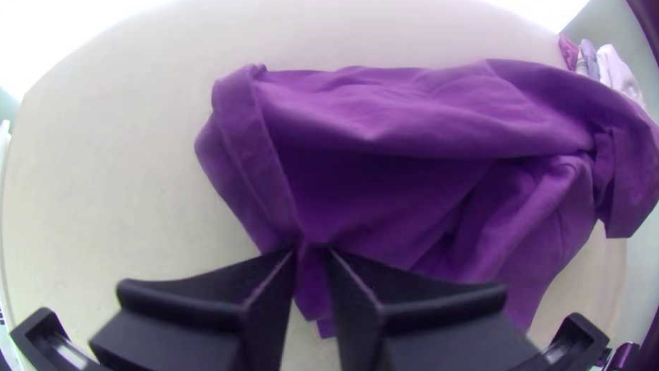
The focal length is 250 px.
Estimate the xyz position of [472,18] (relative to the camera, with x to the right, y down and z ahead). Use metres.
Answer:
(0.191, -0.214, 0.222)

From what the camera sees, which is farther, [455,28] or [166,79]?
[455,28]

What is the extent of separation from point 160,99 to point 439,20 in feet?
0.951

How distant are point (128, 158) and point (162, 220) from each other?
2.49 inches

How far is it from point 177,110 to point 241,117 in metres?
0.092

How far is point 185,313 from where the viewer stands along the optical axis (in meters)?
0.035

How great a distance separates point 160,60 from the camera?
164 mm

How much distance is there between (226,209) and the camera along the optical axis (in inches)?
5.72

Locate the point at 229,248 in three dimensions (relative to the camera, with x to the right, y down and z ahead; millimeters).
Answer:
(-62, 39, 140)

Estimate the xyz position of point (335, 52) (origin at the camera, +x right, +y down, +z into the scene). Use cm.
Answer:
(0.7, -10.8, 17.9)

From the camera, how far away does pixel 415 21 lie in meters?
0.202

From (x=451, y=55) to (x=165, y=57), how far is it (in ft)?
0.894

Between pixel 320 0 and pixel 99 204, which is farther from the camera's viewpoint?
pixel 320 0

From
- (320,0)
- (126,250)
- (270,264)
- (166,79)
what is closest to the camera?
(270,264)

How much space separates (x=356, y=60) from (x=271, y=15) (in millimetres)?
93

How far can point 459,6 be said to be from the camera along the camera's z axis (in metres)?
0.224

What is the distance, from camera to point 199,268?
0.135 meters

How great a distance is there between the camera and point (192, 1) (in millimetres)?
184

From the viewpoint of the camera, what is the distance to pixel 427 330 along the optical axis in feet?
0.128

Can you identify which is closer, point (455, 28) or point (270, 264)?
point (270, 264)

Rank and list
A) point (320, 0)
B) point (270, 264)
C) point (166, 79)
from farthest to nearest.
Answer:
point (320, 0) → point (166, 79) → point (270, 264)

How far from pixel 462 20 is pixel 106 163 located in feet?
1.320

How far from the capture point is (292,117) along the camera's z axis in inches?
4.37
